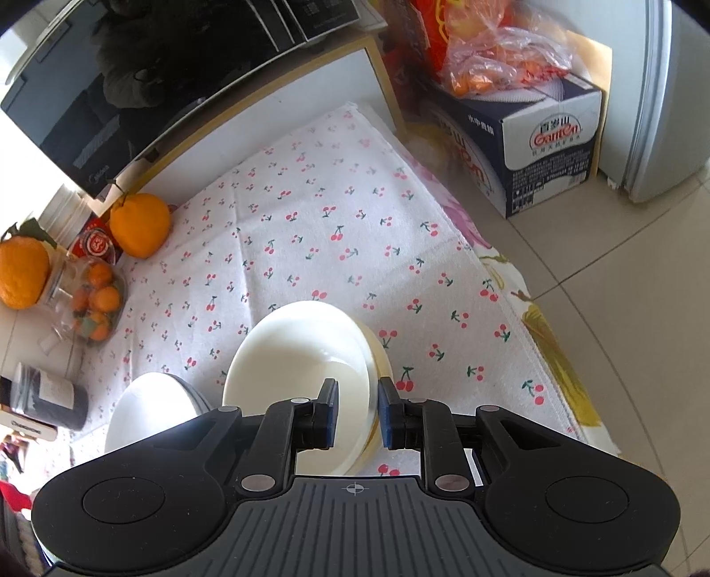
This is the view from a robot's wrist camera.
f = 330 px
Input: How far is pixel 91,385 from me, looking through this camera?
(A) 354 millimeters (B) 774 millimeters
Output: A
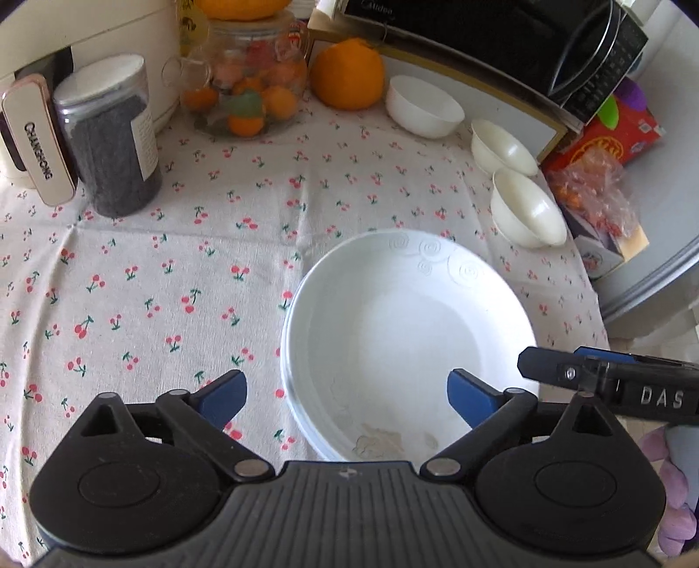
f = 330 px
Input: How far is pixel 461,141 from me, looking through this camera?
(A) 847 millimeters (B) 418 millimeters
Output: B
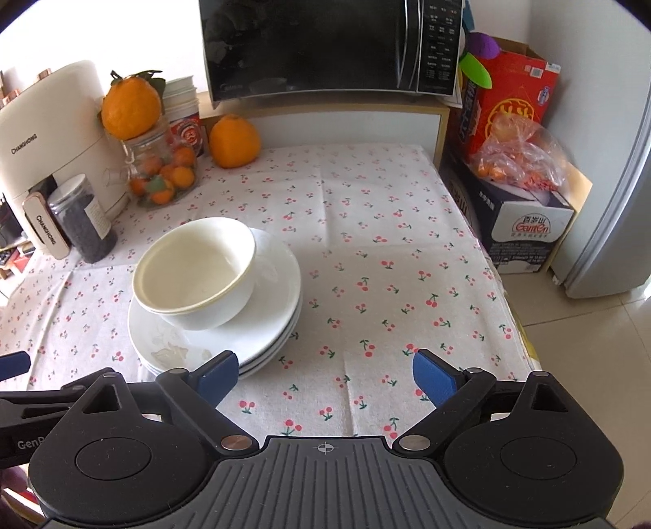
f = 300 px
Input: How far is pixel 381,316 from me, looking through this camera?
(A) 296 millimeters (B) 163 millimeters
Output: A
